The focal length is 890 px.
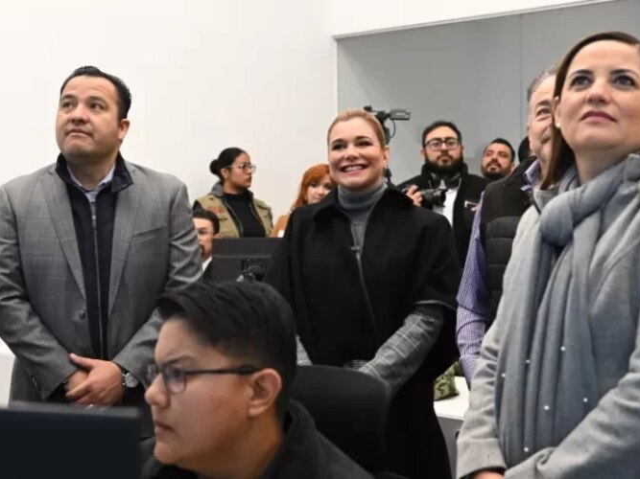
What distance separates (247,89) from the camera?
685 cm

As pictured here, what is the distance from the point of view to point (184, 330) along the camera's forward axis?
1335mm

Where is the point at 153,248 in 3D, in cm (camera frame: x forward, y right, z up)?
(241, -45, -2)

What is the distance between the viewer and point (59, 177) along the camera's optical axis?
2.38 metres

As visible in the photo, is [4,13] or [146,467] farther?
[4,13]

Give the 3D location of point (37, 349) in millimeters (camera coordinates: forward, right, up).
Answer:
(2274, -719, -280)

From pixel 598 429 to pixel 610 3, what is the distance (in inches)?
259

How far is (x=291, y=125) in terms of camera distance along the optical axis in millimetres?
7258

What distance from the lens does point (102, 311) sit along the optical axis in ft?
7.65

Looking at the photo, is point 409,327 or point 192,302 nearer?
point 192,302

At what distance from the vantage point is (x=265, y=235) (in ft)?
20.1

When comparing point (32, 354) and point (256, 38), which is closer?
point (32, 354)

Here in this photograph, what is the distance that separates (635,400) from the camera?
138cm

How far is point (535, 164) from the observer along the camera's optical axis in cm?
230

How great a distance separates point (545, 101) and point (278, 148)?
16.6 ft

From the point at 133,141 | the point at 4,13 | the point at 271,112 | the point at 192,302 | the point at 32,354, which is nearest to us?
the point at 192,302

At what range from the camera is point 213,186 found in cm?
651

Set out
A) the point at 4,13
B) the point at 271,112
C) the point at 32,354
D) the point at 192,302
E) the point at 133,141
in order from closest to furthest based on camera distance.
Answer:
the point at 192,302 → the point at 32,354 → the point at 4,13 → the point at 133,141 → the point at 271,112

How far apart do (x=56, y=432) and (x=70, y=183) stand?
177cm

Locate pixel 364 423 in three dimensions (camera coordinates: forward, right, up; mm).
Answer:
(1587, 79, -329)

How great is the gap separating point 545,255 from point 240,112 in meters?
5.41

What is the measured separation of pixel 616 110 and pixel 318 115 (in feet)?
19.8

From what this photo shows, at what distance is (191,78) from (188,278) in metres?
4.16
